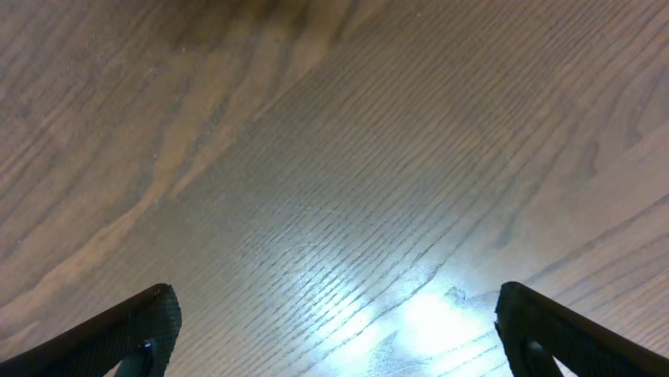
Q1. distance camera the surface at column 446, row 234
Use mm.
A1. 237 mm, roughly.

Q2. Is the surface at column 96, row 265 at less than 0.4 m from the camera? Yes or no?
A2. yes

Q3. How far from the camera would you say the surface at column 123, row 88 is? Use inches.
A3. It's about 8.3 in away.

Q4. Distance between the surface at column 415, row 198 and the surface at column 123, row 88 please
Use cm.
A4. ~20.0 cm

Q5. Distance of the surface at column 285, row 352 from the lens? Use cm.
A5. Depth: 25.5 cm.

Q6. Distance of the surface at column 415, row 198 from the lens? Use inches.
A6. About 9.1 in from the camera.

